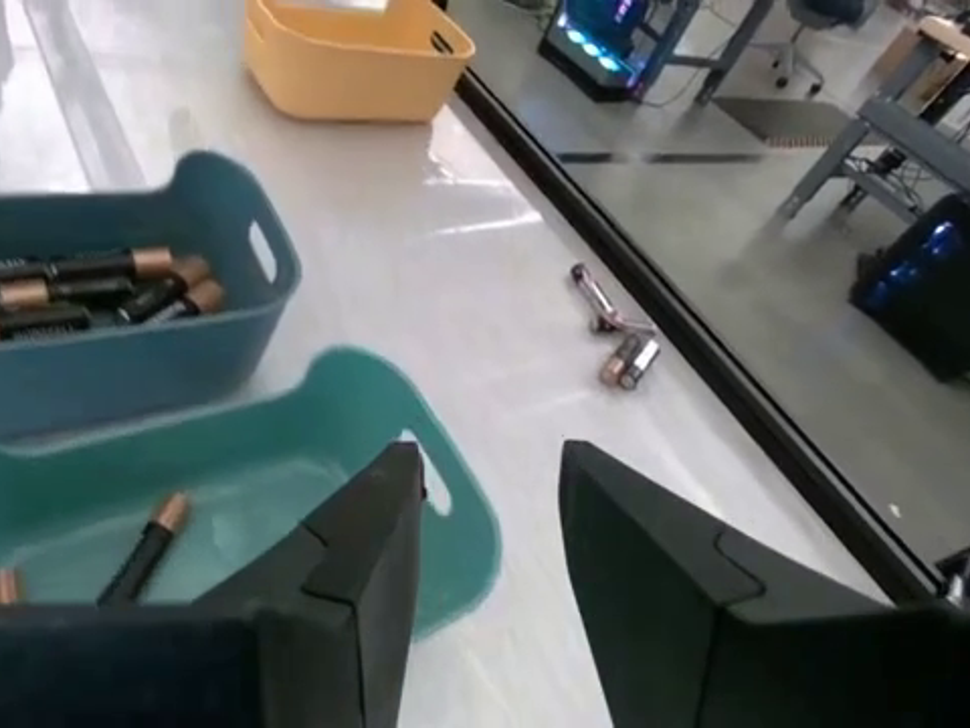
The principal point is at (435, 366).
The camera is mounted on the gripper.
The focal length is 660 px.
from the fingertips to the small dark gold-ended battery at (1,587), what's the x, y, z offset in cm? axes are x right, y down, z forward.
(-14.0, 4.9, 8.7)
